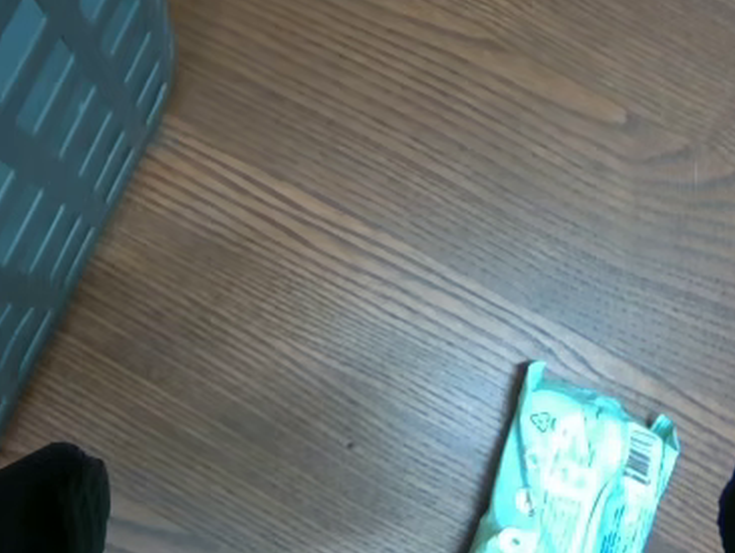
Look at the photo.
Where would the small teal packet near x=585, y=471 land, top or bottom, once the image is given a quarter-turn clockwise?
bottom
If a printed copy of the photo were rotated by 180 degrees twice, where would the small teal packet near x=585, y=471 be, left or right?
right
